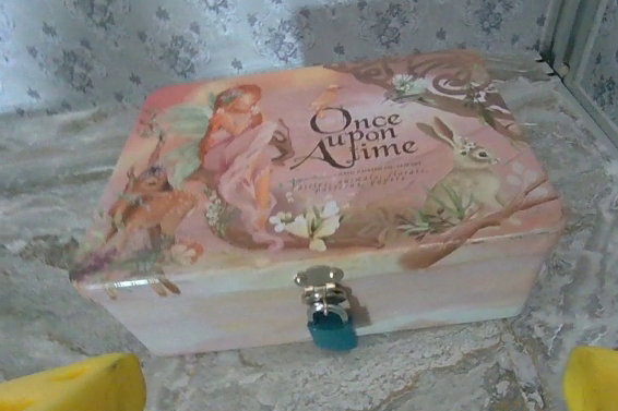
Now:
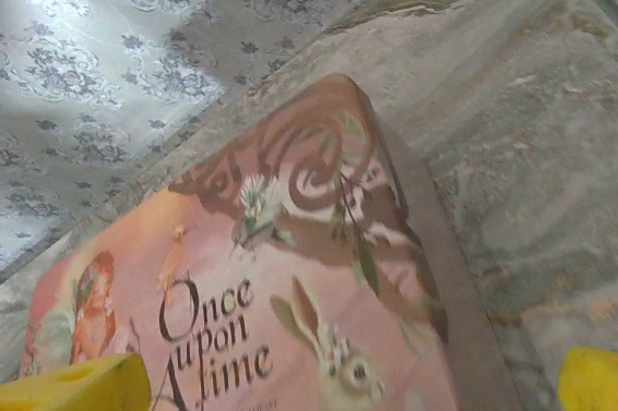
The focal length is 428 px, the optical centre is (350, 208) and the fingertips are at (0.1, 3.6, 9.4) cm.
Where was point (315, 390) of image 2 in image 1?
[451, 159]
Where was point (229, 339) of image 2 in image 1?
[380, 136]
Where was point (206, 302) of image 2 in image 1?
[359, 119]
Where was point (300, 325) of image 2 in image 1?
[439, 135]
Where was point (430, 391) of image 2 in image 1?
[527, 162]
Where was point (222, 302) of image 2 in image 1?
[373, 121]
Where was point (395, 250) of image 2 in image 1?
[505, 115]
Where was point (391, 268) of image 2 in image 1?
[503, 121]
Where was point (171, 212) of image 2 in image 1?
[326, 77]
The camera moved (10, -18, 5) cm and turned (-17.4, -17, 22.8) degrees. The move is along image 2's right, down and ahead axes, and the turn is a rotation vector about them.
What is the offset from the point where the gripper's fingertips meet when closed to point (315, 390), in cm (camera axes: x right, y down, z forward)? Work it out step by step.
In image 1: (451, 159)
Lens distortion: small
Corrected for the turn = (451, 159) rotated by (17.4, 17, -22.8) degrees = (552, -70)
Shift in y = -70 - 390 = -460 px
Pixels from centre = -70 - 208 = -278 px
Depth = (focal length * move down - pixels from centre * move ahead) / shift = (428 * (-18) - (-278) * 5) / (-460) = (-7704 - (-1390)) / (-460) = -6314 / (-460) = 13.7 cm
Right of the camera = (x - centre x) * depth / focal length = (315 - 350) * 13.7 / 428 = -1.1 cm
Down from the camera = (y - centre y) * depth / focal length = (390 - 208) * 13.7 / 428 = 5.8 cm
From the fingertips = (right, down, depth) - fingertips = (-1.1, 5.8, 13.7) - (0.1, 3.6, 9.4) = (-1.2, 2.2, 4.3) cm
Is that point where the fingertips would close? no
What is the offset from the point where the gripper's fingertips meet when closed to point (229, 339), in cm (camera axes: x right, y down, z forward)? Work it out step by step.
In image 1: (380, 136)
Lens distortion: small
Corrected for the turn = (380, 136) rotated by (17.4, 17, -22.8) degrees = (457, -51)
Shift in y = -51 - 339 = -390 px
Pixels from centre = -51 - 208 = -259 px
Depth = (focal length * move down - pixels from centre * move ahead) / shift = (428 * (-18) - (-259) * 5) / (-390) = (-7704 - (-1295)) / (-390) = -6409 / (-390) = 16.4 cm
Right of the camera = (x - centre x) * depth / focal length = (229 - 350) * 16.4 / 428 = -4.6 cm
Down from the camera = (y - centre y) * depth / focal length = (339 - 208) * 16.4 / 428 = 5.0 cm
From the fingertips = (right, down, depth) - fingertips = (-4.6, 5.0, 16.4) - (0.1, 3.6, 9.4) = (-4.7, 1.4, 7.0) cm
Is that point where the fingertips would close? no
